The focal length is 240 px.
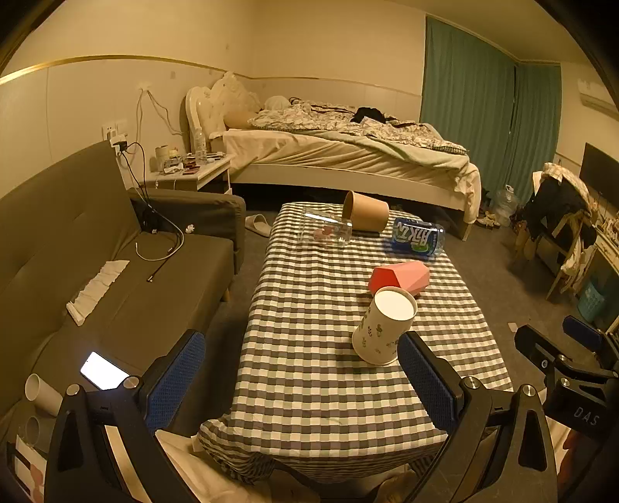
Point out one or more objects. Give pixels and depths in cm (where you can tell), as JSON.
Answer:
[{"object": "pink faceted cup", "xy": [400, 277], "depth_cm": 31.6}, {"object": "clear glass", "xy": [327, 232]}, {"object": "lit phone", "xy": [103, 370]}, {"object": "checkered table", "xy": [310, 387], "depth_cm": 24.5}, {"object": "brown paper cup", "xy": [366, 211], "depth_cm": 47.8}, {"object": "blue bottle", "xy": [418, 238], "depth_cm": 43.7}]

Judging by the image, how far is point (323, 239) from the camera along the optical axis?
1.473 feet

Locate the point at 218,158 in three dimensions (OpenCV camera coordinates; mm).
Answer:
(-482, -627, 1236)

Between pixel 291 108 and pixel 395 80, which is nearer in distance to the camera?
pixel 291 108

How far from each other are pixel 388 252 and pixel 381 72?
2.88 m

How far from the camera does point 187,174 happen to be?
100.2 centimetres

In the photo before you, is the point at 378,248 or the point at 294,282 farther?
the point at 378,248

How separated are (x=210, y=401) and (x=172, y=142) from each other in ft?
4.72

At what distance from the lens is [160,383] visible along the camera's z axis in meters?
0.07

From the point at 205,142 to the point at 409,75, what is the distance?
2.55m

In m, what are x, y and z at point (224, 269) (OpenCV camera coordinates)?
(-0.273, 0.017, 0.825)

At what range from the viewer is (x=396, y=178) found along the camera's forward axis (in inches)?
55.18

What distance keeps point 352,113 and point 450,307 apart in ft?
7.08

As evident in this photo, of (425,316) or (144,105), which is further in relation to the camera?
(144,105)

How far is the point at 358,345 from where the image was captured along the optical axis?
0.28 meters

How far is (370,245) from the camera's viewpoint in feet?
1.61

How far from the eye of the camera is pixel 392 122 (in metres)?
1.84

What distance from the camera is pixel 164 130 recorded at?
109.2cm
